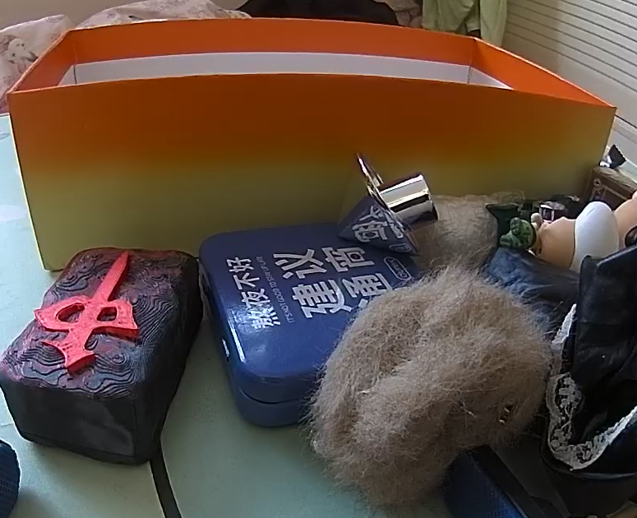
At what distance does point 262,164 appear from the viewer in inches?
6.32

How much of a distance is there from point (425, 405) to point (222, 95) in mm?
103

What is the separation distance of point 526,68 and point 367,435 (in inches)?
9.22

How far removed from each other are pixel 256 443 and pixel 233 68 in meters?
0.20

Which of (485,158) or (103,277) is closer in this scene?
(103,277)

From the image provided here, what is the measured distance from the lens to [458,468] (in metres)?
0.10

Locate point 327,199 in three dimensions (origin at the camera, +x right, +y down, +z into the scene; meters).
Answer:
(0.003, -0.021, 0.177)

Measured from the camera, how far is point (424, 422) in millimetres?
88

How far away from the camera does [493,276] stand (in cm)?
13.8

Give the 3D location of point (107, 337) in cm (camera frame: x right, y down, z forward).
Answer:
(-4.8, 1.8, 10.7)

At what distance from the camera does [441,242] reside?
6.31 inches

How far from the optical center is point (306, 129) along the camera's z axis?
6.18 inches

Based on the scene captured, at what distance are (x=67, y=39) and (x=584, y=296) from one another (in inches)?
9.57

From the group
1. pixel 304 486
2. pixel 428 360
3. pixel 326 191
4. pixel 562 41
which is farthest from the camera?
pixel 562 41

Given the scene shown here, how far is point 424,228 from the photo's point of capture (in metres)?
0.16

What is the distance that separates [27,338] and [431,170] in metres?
0.14

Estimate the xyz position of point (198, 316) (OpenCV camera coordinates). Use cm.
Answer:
(-3.5, 1.7, 14.4)

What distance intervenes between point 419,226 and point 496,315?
65mm

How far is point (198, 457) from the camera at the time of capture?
0.373ft

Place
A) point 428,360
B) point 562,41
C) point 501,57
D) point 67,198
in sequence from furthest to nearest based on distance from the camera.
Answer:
1. point 562,41
2. point 501,57
3. point 67,198
4. point 428,360

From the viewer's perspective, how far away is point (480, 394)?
0.294 feet

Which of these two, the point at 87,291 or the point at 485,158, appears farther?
the point at 485,158

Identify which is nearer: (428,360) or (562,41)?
(428,360)
